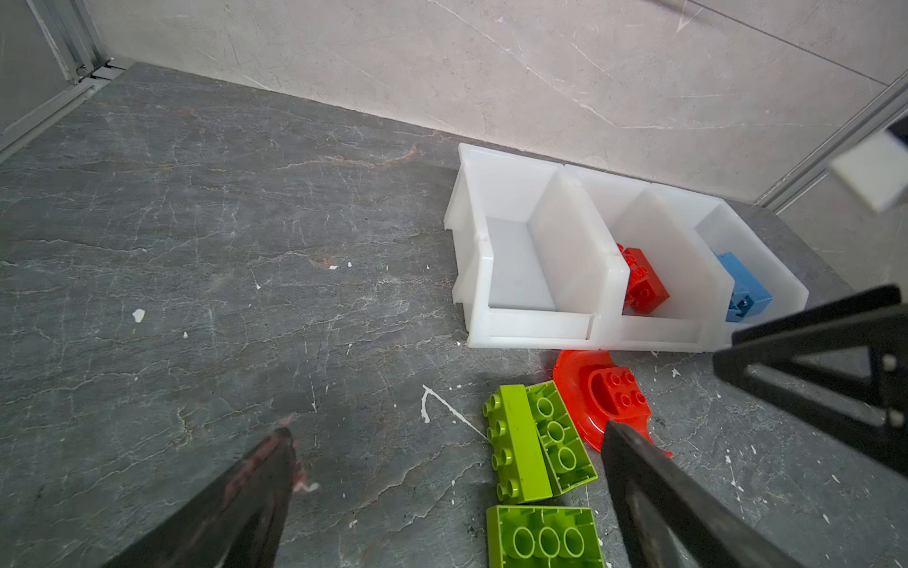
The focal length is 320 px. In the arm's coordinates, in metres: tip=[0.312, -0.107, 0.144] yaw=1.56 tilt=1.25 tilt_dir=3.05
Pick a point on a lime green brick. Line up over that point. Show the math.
Lime green brick: pixel (518, 464)
Going straight down, the gripper lands at: (394, 526)
Offset right in the picture ≈ 0.069 m
Offset up in the picture ≈ 0.026 m
Picture right, in the arm's axes = (cos(yaw), sin(yaw)) = (cos(1.56), sin(1.56)) = (0.011, 1.000)
Picture up, in the arm's axes = (-sin(yaw), cos(yaw)) = (-1.000, 0.011)
Move = offset right * picture right + offset up * picture up = 0.069 * (0.011, 1.000) + 0.026 * (-1.000, 0.011) = (-0.025, 0.069) m
New position = tip + move = (0.312, -0.107) + (-0.025, 0.069) = (0.287, -0.038) m
Length of the move = sqrt((-0.025)^2 + 0.069^2) = 0.073 m
Lined up to begin with (within 0.02 m)? 0.073 >= 0.02, so no
